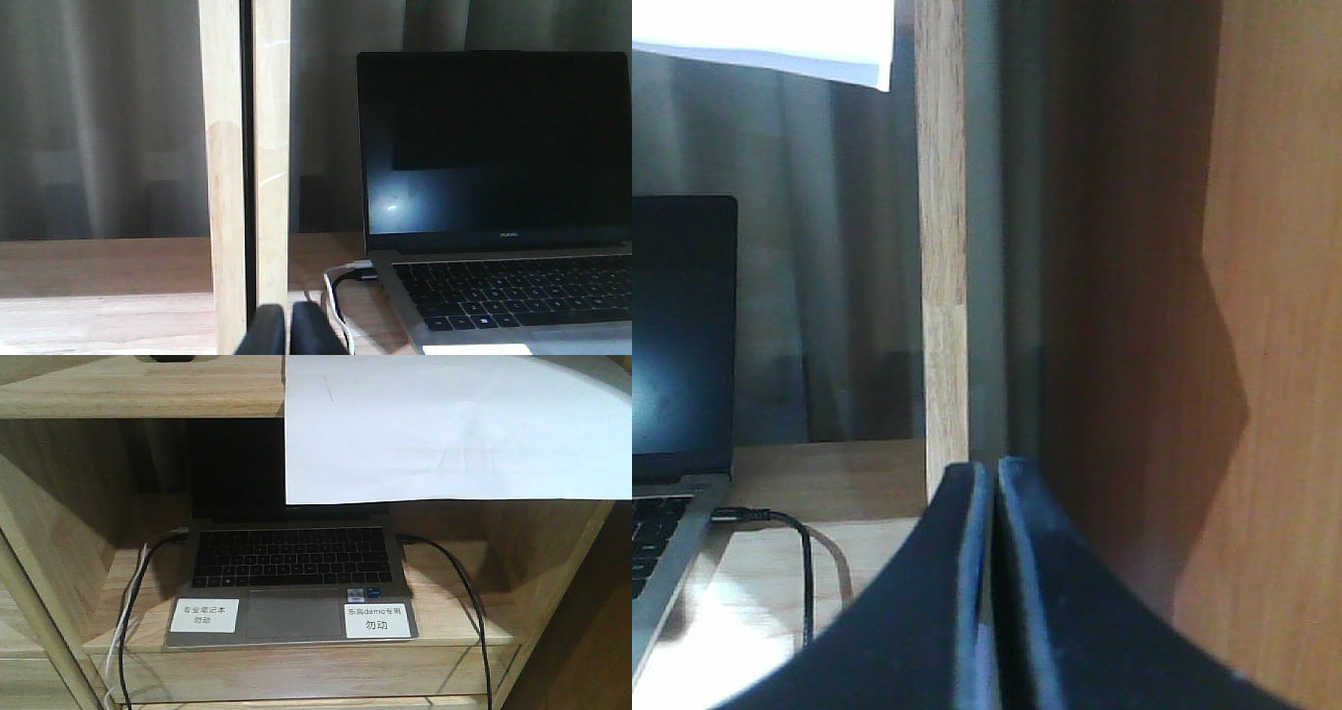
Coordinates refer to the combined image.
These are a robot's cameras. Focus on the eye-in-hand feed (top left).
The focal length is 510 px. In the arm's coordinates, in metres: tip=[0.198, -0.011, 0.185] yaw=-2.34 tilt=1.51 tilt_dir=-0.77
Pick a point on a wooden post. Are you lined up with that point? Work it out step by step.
Wooden post: at (271, 138)
Where the gripper would land, going straight down: (286, 337)
Error right in the image ≈ -0.005 m
Error up in the image ≈ 0.156 m
Image right, in the arm's axes = (cos(yaw), sin(yaw)) = (cos(-2.34), sin(-2.34)) = (-0.696, -0.718)
Image up, in the arm's axes = (-sin(yaw), cos(yaw)) = (0.718, -0.696)
Move = error right · image right + error up · image up = -0.005 · (-0.696, -0.718) + 0.156 · (0.718, -0.696) = (0.115, -0.105) m
Target = tip + move = (0.198, -0.011) + (0.115, -0.105) = (0.313, -0.116) m
Length of the move = √(0.115² + (-0.105)²) = 0.156 m
Lined up (within 0.02 m)? 0.156 ≥ 0.02, so no
